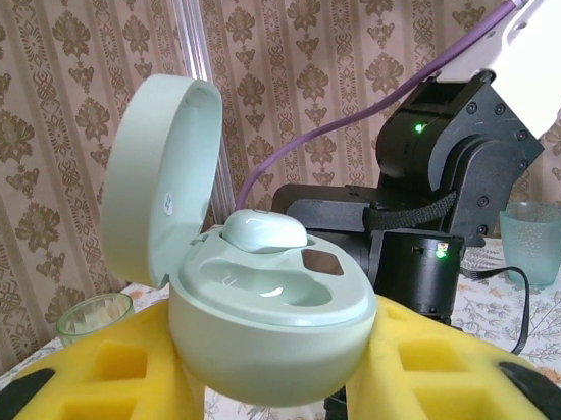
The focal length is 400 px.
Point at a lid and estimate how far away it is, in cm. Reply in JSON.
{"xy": [158, 237], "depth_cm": 7.6}
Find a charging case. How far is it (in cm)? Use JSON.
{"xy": [269, 328], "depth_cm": 5.8}
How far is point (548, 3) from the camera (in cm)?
22.0
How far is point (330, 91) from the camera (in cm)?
77.7
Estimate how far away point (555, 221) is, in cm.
52.0
